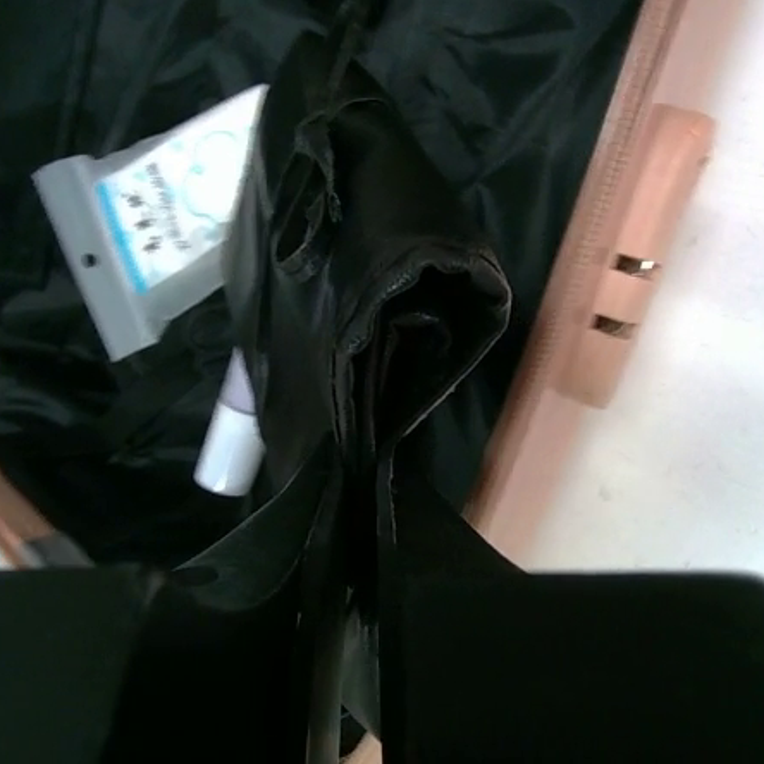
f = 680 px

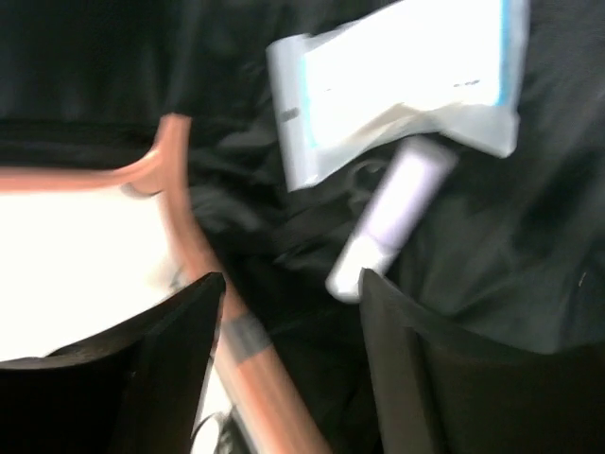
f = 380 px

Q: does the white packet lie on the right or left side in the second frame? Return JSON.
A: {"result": "right"}
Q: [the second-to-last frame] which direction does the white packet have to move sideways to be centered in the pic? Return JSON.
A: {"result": "right"}
